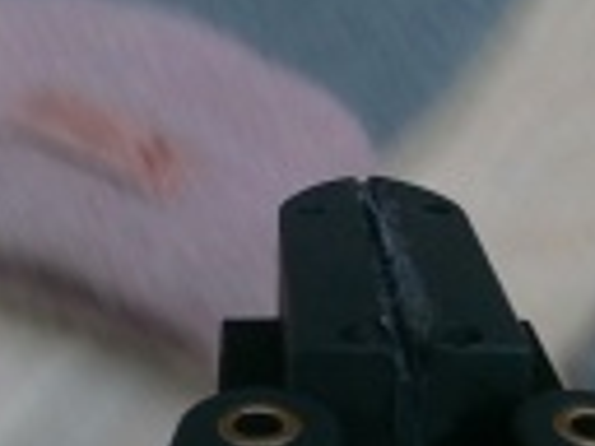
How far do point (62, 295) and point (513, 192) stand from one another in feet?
0.268

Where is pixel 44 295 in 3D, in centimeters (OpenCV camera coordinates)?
(-4.0, 1.1, 16.0)

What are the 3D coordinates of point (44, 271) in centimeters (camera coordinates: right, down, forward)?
(-3.9, 0.7, 15.4)

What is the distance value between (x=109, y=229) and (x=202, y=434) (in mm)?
85

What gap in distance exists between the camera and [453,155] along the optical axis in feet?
0.612

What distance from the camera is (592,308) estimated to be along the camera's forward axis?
173 millimetres

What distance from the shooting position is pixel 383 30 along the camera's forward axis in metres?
0.185

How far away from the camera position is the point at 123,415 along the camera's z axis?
158 mm

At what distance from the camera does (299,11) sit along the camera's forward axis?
0.183 m

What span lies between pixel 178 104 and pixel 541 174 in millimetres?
68

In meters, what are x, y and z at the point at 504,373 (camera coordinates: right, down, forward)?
(0.016, 0.012, 0.078)

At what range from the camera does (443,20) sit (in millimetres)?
190

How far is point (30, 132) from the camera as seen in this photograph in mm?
159

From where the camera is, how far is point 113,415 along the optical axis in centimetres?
15.8

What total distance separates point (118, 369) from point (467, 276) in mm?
86

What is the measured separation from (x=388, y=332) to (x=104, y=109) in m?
0.093

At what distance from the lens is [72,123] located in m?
0.160
